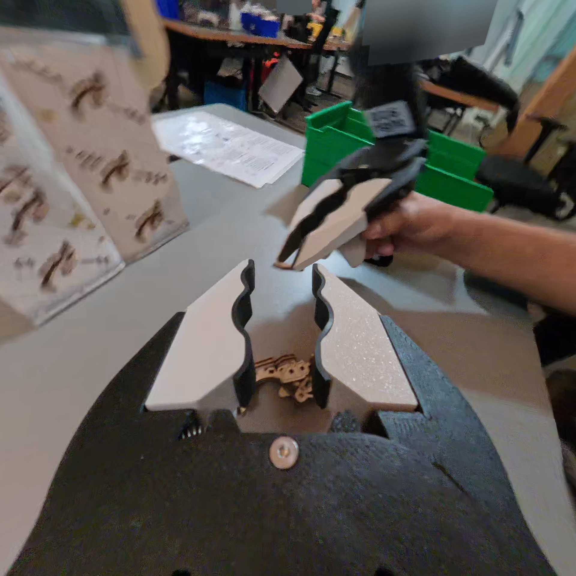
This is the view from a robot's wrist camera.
Let me check the distance from pixel <219, 292> to pixel <424, 267>. Answer in centimetres. Format: JSON
Answer: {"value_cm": 33.6}
Let me check the distance from pixel <479, 244> to pixel <79, 14>. Answer in centimetres. Format: JSON
Answer: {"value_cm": 43.1}
Let me check the distance from pixel <270, 225> to pixel <445, 304>. Answer in centimetres. Format: JSON
Answer: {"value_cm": 25.3}
